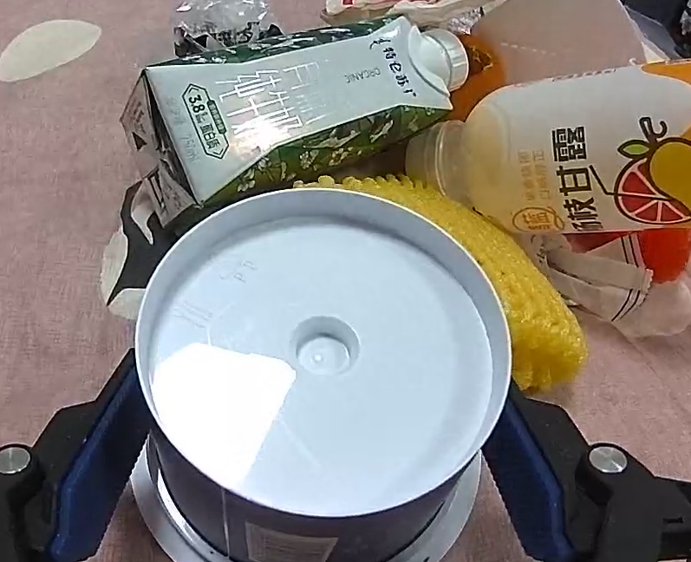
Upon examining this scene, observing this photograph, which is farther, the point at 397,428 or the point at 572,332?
the point at 572,332

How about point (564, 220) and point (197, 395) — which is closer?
point (197, 395)

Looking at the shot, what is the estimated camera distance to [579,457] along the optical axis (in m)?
0.078

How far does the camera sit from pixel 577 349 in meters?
0.143

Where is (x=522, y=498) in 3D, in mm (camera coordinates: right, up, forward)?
(31, -38, 83)

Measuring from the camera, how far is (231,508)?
0.241 ft

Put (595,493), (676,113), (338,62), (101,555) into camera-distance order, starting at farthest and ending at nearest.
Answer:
1. (338,62)
2. (676,113)
3. (101,555)
4. (595,493)

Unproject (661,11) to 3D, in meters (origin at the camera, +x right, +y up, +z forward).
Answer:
(2.617, 2.064, 3.345)

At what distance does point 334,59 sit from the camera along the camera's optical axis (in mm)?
169

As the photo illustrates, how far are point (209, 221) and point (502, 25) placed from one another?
0.649ft

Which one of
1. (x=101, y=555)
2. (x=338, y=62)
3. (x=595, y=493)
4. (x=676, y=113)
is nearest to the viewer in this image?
(x=595, y=493)

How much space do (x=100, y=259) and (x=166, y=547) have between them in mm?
94

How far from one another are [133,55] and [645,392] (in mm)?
277

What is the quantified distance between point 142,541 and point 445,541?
0.226 ft

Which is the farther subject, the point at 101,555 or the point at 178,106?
the point at 178,106

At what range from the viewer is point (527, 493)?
81mm

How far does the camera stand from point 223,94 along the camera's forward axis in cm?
14.5

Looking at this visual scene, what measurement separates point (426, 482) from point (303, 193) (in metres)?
0.055

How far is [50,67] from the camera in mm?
230

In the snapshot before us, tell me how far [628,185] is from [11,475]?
17.7 cm

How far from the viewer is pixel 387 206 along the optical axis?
0.320 ft

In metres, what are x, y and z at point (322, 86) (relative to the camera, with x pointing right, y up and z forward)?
(-0.007, 0.062, 0.163)

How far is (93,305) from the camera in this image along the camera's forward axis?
0.145 metres
